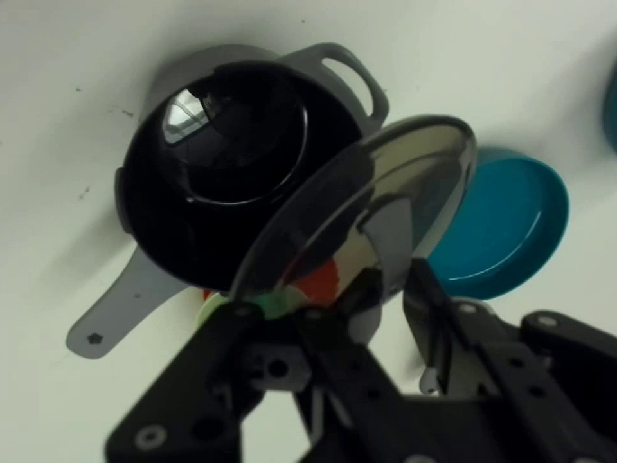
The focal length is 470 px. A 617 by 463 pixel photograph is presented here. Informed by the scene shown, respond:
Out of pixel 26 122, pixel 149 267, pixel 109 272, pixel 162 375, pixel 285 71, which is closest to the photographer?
pixel 162 375

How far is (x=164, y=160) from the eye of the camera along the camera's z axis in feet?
0.904

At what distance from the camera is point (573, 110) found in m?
0.330

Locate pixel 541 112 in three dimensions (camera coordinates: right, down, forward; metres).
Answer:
(0.159, -0.081, 0.325)

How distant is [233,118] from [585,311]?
36.4 cm

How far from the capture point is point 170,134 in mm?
273

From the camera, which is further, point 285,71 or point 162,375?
point 285,71

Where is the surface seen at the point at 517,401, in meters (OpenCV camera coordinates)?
(0.038, 0.031, 0.087)

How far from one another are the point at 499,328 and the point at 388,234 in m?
0.049

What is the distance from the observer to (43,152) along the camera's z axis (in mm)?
271

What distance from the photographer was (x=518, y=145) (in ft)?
1.096

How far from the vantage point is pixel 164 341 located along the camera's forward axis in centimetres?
35.4

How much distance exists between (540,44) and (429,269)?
0.223 metres

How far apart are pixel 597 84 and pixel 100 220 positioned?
0.342 m

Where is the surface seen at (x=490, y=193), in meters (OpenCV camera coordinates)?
(0.130, -0.027, 0.340)

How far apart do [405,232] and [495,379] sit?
7.4cm

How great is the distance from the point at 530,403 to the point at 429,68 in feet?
0.820

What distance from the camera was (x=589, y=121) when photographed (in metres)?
0.337

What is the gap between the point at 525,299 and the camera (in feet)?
1.348

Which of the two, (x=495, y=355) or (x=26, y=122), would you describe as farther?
(x=26, y=122)

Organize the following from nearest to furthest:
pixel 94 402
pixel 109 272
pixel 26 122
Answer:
pixel 26 122
pixel 109 272
pixel 94 402

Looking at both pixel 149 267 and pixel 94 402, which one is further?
pixel 94 402

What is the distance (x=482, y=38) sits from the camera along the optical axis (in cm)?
29.3
